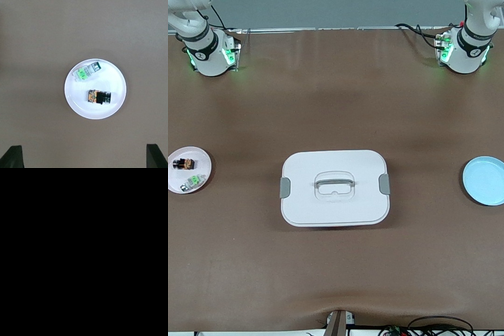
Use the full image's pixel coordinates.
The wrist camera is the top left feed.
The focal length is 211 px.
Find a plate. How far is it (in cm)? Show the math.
Location: (112, 102)
Endpoints: (64, 89), (127, 89)
Size in pixels = 127 - 64 = 63 px
Actual size ≈ 18.9 cm
Depth = focal length * actual size / size in pixels = 211 * 18.9 / 63 = 63.3 cm
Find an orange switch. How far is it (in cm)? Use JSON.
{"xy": [98, 97], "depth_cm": 61.7}
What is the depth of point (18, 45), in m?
0.636
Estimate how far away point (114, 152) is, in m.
0.670
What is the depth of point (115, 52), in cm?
62.8
